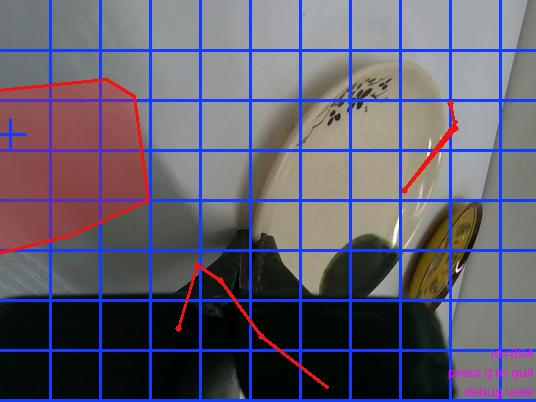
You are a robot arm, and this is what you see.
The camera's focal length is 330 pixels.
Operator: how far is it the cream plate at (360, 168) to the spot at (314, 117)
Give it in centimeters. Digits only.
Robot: 5.6
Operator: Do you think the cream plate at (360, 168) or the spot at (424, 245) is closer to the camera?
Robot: cream plate at (360, 168)
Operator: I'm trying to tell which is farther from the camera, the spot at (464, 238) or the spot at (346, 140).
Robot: spot at (464, 238)
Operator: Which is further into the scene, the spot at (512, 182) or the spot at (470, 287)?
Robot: spot at (470, 287)
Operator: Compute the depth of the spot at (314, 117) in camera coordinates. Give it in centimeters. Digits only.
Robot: 14.7
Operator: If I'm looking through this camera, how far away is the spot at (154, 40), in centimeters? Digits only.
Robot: 9.8
